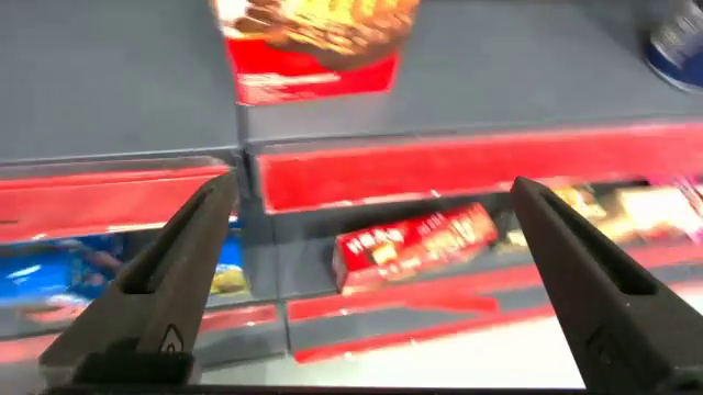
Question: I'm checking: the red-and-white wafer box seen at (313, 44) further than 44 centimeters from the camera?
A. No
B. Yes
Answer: A. No

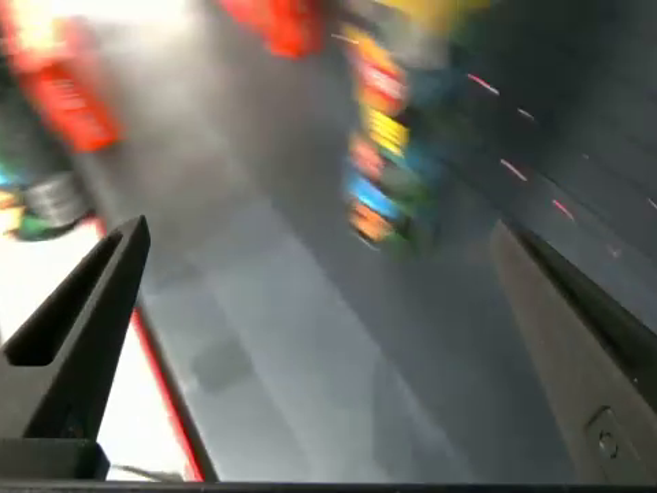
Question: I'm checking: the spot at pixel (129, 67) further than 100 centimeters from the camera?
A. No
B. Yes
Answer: A. No

